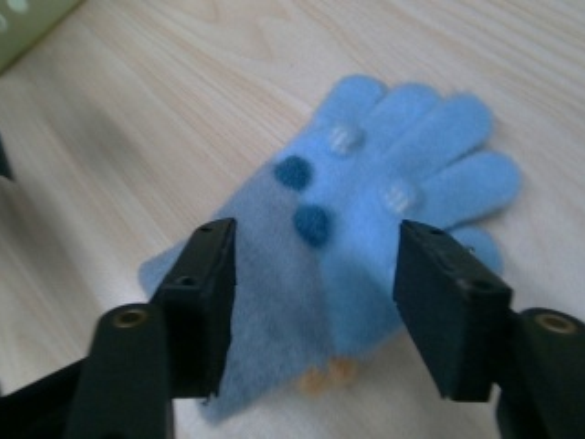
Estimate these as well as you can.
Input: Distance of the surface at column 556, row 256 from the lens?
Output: ~13.3 cm.
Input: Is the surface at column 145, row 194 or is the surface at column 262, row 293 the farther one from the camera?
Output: The surface at column 145, row 194.
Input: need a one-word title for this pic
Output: Glove
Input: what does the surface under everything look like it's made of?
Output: It looks like light wood or a wood-grain laminate.
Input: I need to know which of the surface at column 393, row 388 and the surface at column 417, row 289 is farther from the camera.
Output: The surface at column 393, row 388.
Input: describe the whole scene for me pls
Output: A blue knit glove with a greyer blue cuff lies on a pale wood-grain surface, decorated with dark blue and whitish round bits and a couple of tan ones near its lower edge. Two black gripper fingers come in from the bottom left and bottom right, in front of the glove. Part of a greenish object with holes shows in the top left corner.
